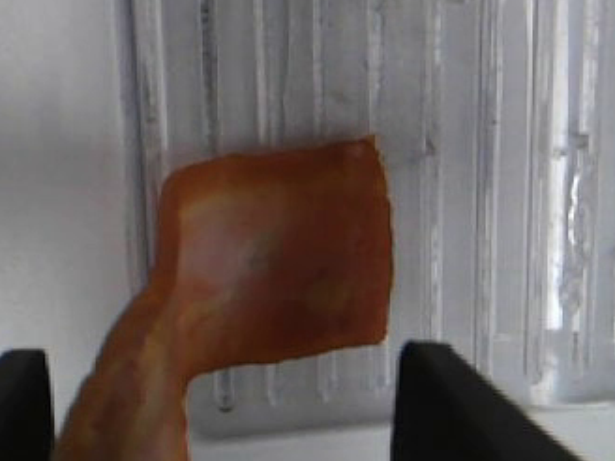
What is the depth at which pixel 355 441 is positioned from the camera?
20.1 centimetres

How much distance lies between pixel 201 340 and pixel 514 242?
0.222ft

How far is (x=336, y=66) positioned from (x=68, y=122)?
5.2cm

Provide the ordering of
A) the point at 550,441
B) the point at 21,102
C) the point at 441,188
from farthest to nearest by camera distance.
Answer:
the point at 441,188, the point at 21,102, the point at 550,441

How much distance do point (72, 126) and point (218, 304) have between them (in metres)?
0.04

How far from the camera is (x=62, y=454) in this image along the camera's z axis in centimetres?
9.7

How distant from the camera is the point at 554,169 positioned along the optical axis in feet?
0.64

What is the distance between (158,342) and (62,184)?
65 millimetres

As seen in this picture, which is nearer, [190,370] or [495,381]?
[190,370]

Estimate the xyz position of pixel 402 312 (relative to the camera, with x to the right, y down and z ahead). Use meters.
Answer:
(0.019, 0.017, 0.195)

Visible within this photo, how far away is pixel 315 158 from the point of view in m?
0.18

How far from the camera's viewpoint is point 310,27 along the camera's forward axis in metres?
0.17

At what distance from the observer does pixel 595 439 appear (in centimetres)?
21.4

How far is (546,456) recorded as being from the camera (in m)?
0.09

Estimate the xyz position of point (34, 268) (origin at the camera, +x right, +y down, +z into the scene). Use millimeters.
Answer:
(-53, 8, 176)

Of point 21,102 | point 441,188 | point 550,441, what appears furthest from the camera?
point 441,188

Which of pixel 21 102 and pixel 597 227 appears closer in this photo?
pixel 21 102

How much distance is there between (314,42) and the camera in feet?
0.58

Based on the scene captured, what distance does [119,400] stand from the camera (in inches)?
4.17

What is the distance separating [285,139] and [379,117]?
19 millimetres

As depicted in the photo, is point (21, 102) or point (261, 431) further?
point (261, 431)

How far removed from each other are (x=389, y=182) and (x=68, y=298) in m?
0.07

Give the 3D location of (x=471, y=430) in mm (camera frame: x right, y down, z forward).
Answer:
(16, 20, 97)
